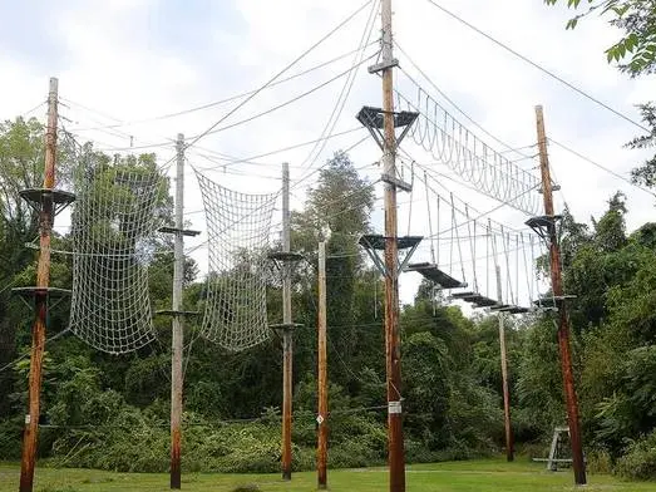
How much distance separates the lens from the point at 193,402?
32169mm

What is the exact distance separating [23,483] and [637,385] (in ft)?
56.2

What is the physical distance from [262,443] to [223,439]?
169 centimetres

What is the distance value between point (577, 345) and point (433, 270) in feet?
51.6

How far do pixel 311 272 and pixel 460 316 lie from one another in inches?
800

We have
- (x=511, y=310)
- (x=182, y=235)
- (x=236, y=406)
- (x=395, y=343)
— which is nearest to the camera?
(x=395, y=343)

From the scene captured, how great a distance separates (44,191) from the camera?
14.1 meters

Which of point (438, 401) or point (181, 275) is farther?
point (438, 401)

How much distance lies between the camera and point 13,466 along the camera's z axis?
2660 cm

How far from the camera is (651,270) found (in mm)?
22413

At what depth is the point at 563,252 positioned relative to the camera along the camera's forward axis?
109 feet

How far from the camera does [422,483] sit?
18608mm

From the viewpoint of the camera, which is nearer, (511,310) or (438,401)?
(511,310)

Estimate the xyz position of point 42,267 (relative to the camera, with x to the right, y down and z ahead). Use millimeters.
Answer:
(-5371, 412, 14197)

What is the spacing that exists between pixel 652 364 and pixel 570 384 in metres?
6.21

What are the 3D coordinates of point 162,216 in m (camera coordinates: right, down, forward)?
(-5.99, -1.07, 27.33)

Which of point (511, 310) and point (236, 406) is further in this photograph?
point (236, 406)

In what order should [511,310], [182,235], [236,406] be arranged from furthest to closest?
[236,406] > [511,310] > [182,235]

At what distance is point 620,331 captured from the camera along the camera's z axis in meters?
23.6

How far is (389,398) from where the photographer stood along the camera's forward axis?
1115 centimetres

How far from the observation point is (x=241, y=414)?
3444cm

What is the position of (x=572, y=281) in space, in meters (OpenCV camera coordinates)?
(9.87, 1.44, 30.35)

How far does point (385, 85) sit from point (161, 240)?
25470 mm
